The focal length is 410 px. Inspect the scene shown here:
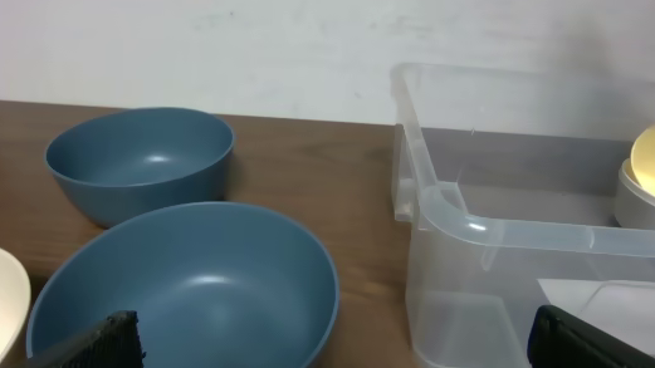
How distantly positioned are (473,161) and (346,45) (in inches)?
9.29

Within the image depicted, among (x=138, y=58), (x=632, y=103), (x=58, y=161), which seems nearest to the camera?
(x=58, y=161)

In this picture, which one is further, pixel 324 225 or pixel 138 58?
pixel 138 58

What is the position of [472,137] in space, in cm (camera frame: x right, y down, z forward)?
(15.3, -4.9, 43.3)

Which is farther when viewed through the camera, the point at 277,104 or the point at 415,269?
the point at 277,104

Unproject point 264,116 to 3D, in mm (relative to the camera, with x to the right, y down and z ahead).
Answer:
(-95, -102, 616)

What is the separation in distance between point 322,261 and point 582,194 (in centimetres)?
35.4

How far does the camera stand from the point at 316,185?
1.520 ft

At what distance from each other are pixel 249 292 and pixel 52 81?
50.6cm

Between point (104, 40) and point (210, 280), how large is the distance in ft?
1.398

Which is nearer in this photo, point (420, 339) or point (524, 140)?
point (420, 339)

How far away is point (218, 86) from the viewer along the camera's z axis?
59.2cm

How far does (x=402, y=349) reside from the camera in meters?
0.285

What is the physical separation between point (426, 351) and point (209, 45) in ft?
1.571

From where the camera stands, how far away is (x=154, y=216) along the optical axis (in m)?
0.293

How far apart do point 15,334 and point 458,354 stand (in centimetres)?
24.7

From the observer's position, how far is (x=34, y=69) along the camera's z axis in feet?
1.929

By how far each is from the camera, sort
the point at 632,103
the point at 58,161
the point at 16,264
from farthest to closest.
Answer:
the point at 632,103
the point at 58,161
the point at 16,264

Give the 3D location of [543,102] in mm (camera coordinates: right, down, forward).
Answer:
(218, -82, 410)

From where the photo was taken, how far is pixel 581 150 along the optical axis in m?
0.435

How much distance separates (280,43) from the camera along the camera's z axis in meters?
0.556

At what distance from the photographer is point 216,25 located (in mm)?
545

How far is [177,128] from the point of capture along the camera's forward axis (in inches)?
18.24
